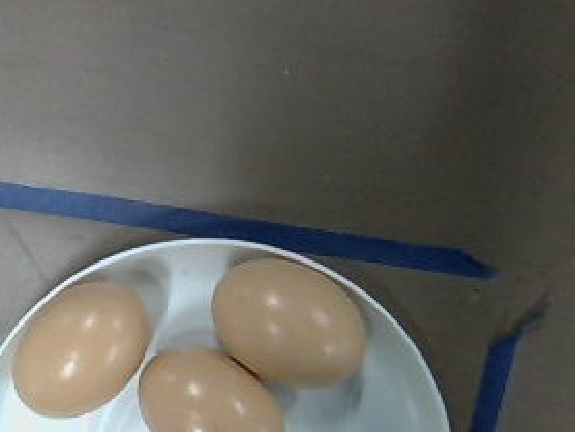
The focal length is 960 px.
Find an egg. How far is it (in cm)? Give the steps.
Position in the image: (83, 344)
Endpoints: (26, 404), (136, 294)
Size in the image = sqrt((136 - 26)**2 + (404 - 294)**2) = 156 px
True size ~ 5.5 cm
Depth = focal length * true size / size in the image = 960 * 5.5 / 156 = 33.8 cm
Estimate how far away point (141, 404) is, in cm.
34.5
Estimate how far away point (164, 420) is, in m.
0.339
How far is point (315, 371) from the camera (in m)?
0.332
